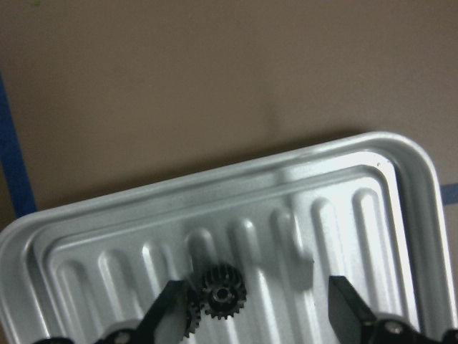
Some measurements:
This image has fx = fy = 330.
Relative to the photo, should the shallow silvery ribbed tray at pixel 348,207 be pushed down or up so it arrives at the small dark bearing gear at pixel 223,297?
[A] down
[B] up
A
Which way along the image's horizontal axis does the small dark bearing gear at pixel 223,297 need to go to meet the shallow silvery ribbed tray at pixel 348,207? Select left or right.
[A] right
[B] left
A
Does the small dark bearing gear at pixel 223,297 come in wider than 0.8 centimeters?
[A] Yes
[B] No
A
